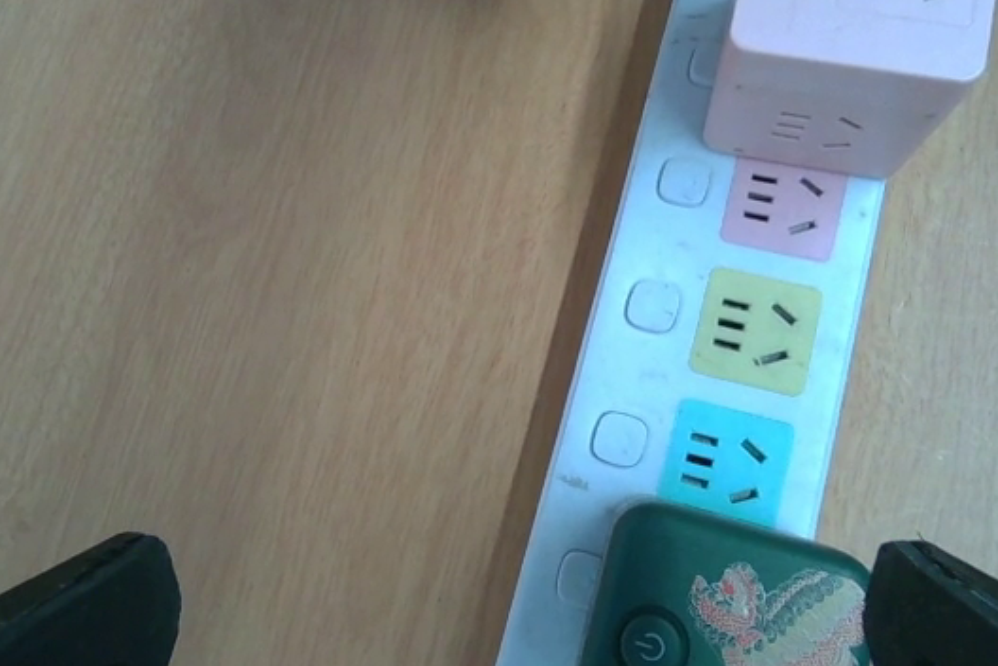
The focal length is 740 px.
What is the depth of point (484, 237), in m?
0.273
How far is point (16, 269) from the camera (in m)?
0.302
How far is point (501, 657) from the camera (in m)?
0.213
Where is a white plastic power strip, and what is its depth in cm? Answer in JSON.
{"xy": [637, 379], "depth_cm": 22.4}
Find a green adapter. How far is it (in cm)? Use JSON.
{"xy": [724, 661], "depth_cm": 15.0}
